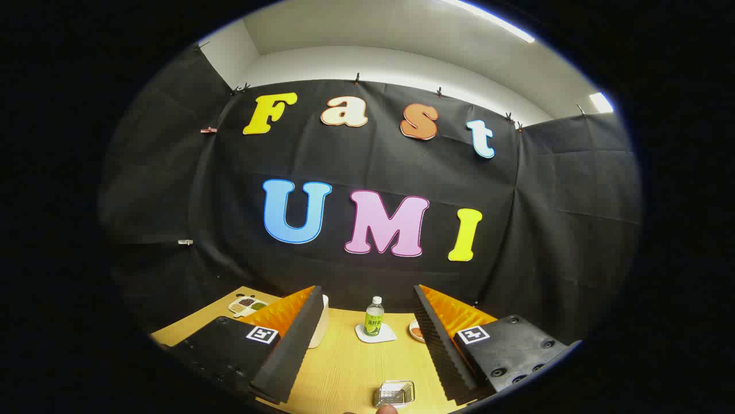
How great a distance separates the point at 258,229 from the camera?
79.7 cm

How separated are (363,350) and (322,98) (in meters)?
1.281

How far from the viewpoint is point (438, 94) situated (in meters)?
0.824

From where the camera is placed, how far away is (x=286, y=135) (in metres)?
0.787

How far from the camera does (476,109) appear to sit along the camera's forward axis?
84.3 cm

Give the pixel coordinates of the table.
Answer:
(339, 374)

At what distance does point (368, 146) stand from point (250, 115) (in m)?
0.743

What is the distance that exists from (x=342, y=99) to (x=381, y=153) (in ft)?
1.341

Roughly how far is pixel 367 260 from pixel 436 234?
351 millimetres

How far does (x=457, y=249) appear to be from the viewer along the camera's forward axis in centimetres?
85.7

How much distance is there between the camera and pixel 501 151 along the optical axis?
0.860m

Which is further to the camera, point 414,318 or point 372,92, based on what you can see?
point 372,92

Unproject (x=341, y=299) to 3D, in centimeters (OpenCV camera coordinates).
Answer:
(-14.8, 47.6, 83.2)

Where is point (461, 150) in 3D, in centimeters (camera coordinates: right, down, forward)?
(46.3, -38.0, 84.1)

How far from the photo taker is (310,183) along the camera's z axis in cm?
79.7

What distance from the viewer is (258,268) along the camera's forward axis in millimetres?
807
